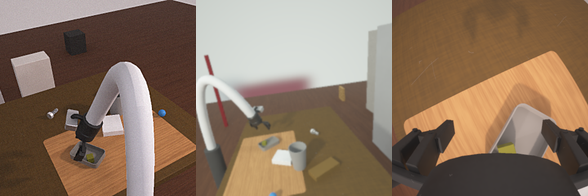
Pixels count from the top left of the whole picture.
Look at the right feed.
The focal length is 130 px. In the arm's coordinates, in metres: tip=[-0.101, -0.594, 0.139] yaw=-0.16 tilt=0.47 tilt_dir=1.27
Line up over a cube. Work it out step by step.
Cube: at (506, 148)
Spot straight below the gripper: (493, 127)
Offset right in the image ≈ 0.016 m
Offset up in the image ≈ -0.031 m
Image right, in the arm's axes = (cos(yaw), sin(yaw)) = (cos(-0.16), sin(-0.16)) = (0.987, -0.159)
Image up, in the arm's axes = (-sin(yaw), cos(yaw)) = (0.159, 0.987)
Move = offset right · image right + offset up · image up = 0.016 · (0.987, -0.159) + (-0.031) · (0.159, 0.987) = (0.011, -0.033) m
New position = tip + move = (-0.101, -0.594) + (0.011, -0.033) = (-0.090, -0.627) m
Length of the move = √(0.011² + (-0.033)²) = 0.035 m
Lined up to begin with (within 0.02 m)? 0.035 ≥ 0.02, so no
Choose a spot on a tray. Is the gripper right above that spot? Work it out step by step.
Tray: at (523, 131)
Spot straight below the gripper: (493, 127)
Offset right in the image ≈ 0.048 m
Offset up in the image ≈ -0.009 m
Image right, in the arm's axes = (cos(yaw), sin(yaw)) = (cos(-0.16), sin(-0.16)) = (0.987, -0.159)
Image up, in the arm's axes = (-sin(yaw), cos(yaw)) = (0.159, 0.987)
Move = offset right · image right + offset up · image up = 0.048 · (0.987, -0.159) + (-0.009) · (0.159, 0.987) = (0.046, -0.017) m
New position = tip + move = (-0.101, -0.594) + (0.046, -0.017) = (-0.055, -0.611) m
Length of the move = √(0.046² + (-0.017)²) = 0.049 m
Lined up (within 0.02 m)? 0.049 ≥ 0.02, so no
